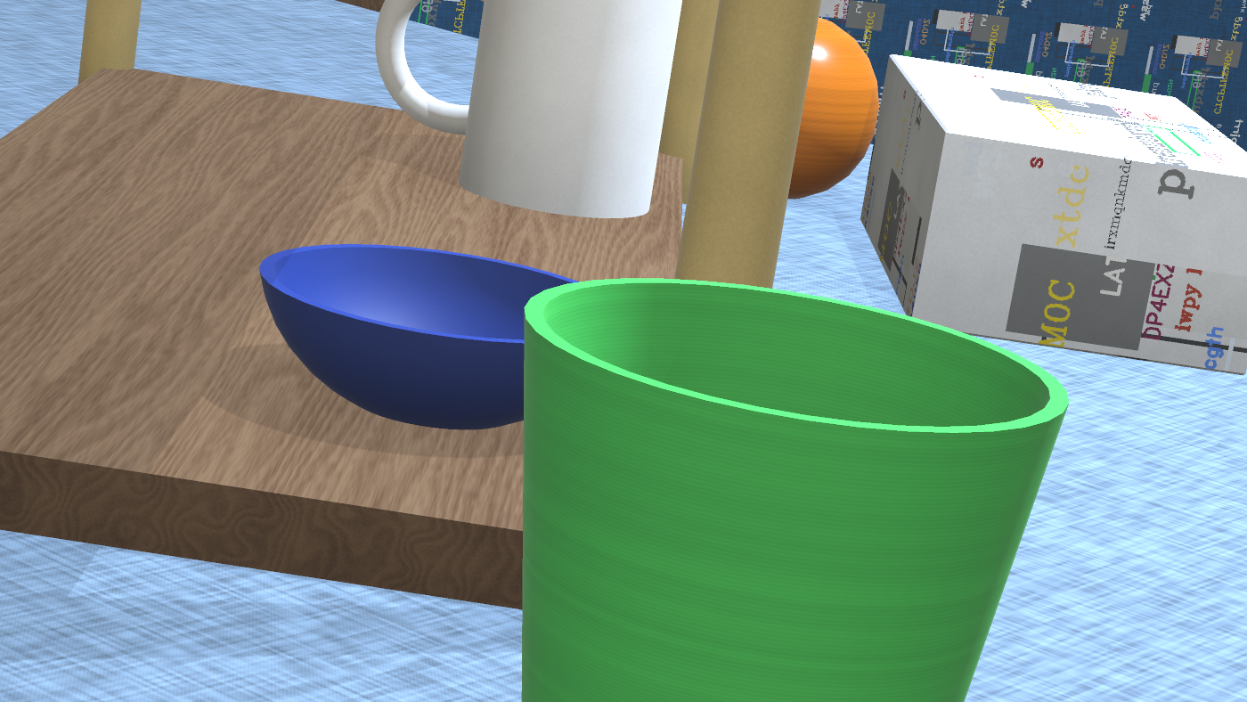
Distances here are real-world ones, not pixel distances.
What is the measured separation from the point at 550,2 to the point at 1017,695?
0.388m

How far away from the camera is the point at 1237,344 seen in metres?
0.941

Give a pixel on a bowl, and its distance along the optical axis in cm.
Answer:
[403,355], 64.3 cm

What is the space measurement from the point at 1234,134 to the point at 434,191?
4245mm

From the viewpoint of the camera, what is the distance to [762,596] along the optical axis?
42.7 centimetres

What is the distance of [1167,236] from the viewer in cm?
93.2

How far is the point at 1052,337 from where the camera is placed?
0.939 m

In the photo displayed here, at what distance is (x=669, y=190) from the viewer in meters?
1.015

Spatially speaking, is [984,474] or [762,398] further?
[762,398]

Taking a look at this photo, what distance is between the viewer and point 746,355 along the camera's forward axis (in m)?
0.499

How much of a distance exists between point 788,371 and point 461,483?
14.8 cm

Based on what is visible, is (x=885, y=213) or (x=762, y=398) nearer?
(x=762, y=398)

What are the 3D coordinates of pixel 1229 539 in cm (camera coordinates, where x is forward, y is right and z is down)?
(74.7, 15.8, 4.9)

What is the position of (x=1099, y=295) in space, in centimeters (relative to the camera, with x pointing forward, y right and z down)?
(93.6, 15.5, -1.8)

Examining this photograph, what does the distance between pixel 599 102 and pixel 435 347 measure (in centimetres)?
30.6

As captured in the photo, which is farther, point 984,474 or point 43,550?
point 43,550

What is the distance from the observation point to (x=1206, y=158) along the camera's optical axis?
951mm

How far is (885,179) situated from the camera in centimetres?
105.2
